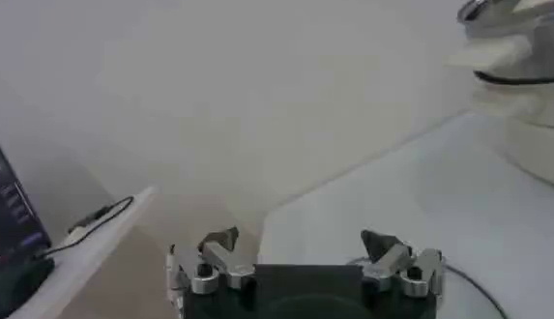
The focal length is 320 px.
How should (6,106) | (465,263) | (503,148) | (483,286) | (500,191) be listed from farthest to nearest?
(6,106), (503,148), (500,191), (465,263), (483,286)

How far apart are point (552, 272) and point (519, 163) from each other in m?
0.17

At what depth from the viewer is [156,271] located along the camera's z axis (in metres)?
0.86

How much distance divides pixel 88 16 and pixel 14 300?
501 millimetres

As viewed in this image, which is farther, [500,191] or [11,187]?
[11,187]

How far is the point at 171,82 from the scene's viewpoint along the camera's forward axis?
65.7cm

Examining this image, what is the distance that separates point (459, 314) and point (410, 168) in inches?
12.18

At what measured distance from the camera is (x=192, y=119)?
68.5 centimetres

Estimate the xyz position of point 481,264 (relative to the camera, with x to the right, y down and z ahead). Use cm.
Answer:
(22.6, 11.6, 34.5)

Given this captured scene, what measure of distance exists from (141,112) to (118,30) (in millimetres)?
165

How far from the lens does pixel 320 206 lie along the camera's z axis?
644 millimetres

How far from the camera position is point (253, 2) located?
588 mm

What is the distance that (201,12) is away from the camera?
1.972 ft

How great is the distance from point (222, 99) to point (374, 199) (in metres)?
0.36

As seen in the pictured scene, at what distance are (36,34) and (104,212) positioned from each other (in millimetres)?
380

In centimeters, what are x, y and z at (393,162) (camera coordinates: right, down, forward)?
(23.1, 0.7, 62.8)

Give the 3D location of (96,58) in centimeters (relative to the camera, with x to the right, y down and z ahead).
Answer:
(-36.5, -20.4, 64.8)

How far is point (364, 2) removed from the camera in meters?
0.57

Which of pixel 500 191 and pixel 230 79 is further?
pixel 230 79

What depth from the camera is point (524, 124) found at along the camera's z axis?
363 millimetres

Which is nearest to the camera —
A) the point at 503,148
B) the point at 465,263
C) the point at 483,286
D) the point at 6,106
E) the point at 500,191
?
the point at 483,286

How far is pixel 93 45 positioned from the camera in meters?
0.64

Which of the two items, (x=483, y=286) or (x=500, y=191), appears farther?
(x=500, y=191)
